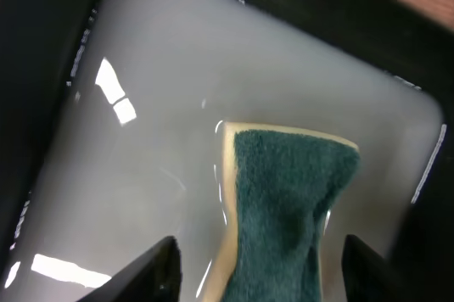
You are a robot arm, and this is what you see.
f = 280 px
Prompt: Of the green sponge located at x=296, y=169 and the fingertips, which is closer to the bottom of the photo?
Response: The fingertips.

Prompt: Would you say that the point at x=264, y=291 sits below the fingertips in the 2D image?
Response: Yes.

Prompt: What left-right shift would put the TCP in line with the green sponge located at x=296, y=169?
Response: 1.4 cm right.

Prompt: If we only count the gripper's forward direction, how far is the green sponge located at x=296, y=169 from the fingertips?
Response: 2.1 cm.

